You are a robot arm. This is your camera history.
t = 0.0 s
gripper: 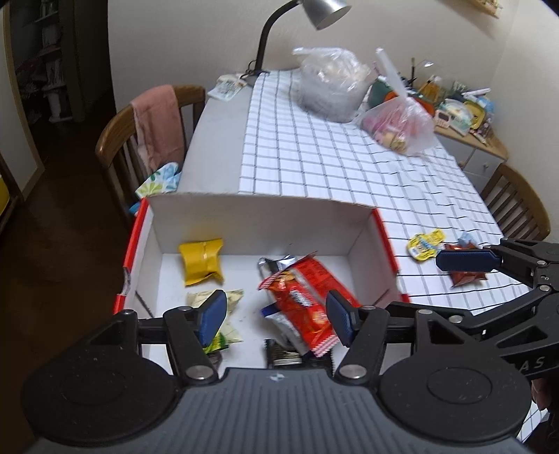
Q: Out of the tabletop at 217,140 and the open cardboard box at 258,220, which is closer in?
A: The open cardboard box
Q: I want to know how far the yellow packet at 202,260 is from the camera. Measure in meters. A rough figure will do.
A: 0.32 m
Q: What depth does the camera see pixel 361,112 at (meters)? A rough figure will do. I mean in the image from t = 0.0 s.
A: 0.68 m
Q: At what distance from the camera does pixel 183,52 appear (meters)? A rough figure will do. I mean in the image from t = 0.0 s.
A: 0.80 m
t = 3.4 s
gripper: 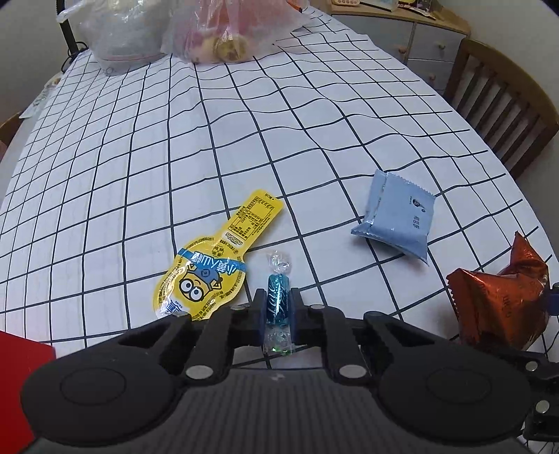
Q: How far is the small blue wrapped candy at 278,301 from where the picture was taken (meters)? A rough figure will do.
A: 0.14 m
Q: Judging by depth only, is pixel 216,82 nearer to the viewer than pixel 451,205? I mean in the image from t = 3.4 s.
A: No
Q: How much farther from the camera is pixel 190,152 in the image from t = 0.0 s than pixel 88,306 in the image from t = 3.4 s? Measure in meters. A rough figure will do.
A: 0.34 m
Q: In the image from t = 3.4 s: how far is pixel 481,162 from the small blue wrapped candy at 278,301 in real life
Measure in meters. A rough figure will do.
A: 0.28 m
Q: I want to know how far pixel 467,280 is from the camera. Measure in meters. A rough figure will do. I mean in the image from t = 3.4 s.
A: 0.11 m
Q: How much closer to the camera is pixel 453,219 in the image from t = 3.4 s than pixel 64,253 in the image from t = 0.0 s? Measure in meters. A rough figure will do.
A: 0.85 m
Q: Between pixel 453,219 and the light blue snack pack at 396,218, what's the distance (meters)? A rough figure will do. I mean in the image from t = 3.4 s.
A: 0.07 m
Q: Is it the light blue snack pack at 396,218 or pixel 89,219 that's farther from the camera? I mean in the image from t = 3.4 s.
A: Pixel 89,219
